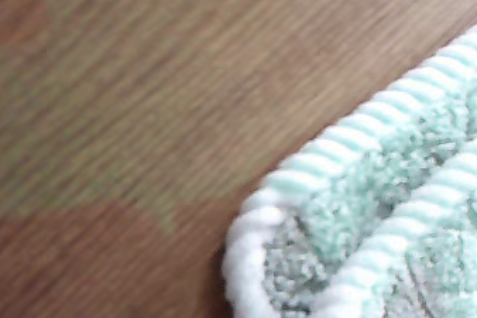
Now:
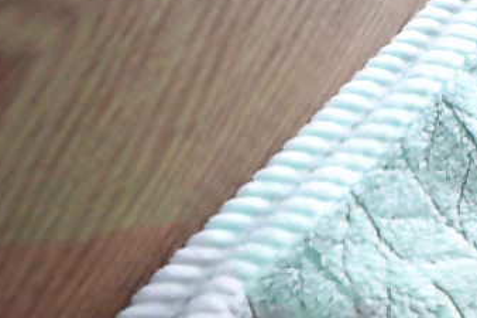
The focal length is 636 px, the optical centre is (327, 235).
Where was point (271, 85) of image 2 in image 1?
out of view
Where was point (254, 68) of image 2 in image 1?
out of view
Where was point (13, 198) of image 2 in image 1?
out of view
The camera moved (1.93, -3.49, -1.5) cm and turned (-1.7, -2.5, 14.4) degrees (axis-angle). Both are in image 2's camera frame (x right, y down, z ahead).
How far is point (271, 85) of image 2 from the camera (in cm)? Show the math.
Same point in image 1: out of view, so can't triangulate
Estimated depth ≈ 17.4 cm
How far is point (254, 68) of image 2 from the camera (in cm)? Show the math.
Same point in image 1: out of view, so can't triangulate
Estimated depth ≈ 17.2 cm
